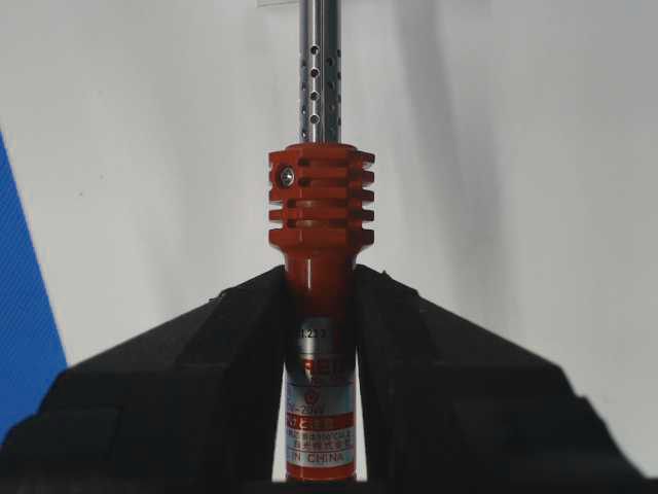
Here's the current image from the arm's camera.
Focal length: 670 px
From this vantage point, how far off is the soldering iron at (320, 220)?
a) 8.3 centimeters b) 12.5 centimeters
b
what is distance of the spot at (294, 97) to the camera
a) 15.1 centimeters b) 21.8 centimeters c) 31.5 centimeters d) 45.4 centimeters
b
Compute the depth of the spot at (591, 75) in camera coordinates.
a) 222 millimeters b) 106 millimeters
a
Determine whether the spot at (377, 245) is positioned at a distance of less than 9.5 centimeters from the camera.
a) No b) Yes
a
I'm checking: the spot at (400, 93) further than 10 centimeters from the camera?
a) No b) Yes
b
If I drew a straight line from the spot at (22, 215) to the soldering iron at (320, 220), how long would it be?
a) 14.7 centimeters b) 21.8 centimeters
a
